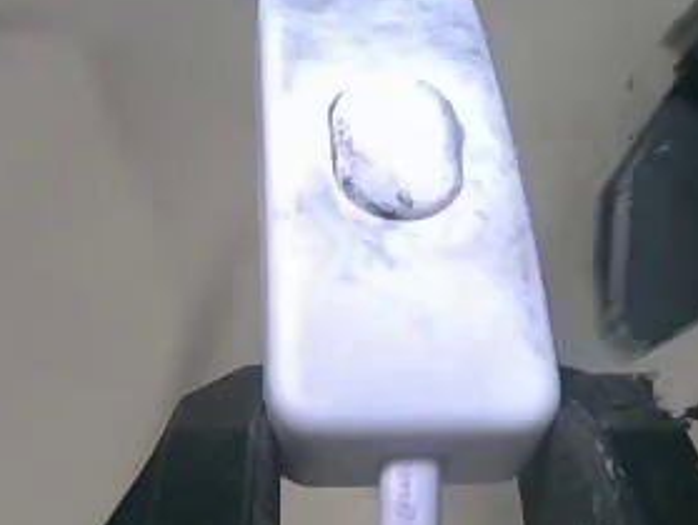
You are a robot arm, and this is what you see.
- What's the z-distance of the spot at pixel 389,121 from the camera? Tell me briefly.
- 99 mm from the camera.
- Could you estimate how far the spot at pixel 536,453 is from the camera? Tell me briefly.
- 89 mm, roughly.
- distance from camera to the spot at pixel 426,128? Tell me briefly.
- Estimated at 99 mm.
